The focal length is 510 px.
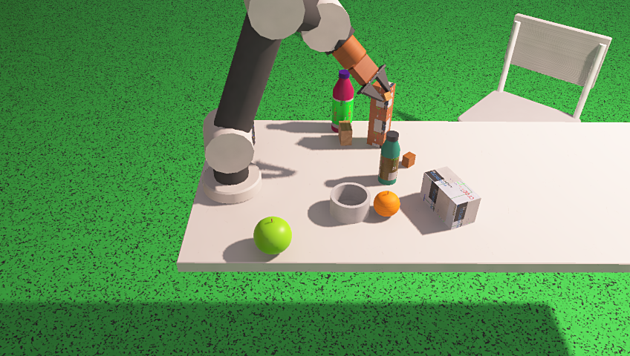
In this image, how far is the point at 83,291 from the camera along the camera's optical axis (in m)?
2.120

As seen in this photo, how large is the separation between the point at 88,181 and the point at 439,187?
2.150 metres

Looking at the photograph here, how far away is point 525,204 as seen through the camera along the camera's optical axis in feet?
3.979

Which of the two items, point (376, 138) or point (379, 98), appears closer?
point (379, 98)

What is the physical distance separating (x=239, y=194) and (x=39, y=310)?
135.4 cm

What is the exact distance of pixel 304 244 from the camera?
1.099 metres

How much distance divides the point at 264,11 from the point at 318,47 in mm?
183

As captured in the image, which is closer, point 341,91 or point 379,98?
point 379,98

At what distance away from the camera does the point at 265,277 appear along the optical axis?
2.192m

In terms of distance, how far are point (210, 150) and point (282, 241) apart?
0.259 metres

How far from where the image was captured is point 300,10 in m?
0.966

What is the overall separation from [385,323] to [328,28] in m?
1.311

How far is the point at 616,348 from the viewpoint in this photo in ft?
6.354

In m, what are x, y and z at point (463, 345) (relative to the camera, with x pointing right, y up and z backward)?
(0.563, -0.636, -1.937)

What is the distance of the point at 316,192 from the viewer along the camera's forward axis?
123.9 cm

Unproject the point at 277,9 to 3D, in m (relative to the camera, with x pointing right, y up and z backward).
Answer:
(-0.070, 0.315, -0.955)

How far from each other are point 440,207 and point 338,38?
43.9 cm

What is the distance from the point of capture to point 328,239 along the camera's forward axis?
111.2 cm

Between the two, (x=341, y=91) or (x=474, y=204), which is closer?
(x=474, y=204)

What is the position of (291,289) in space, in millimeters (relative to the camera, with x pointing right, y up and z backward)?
(-98, -468, -2142)

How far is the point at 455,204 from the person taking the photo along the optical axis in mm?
1098
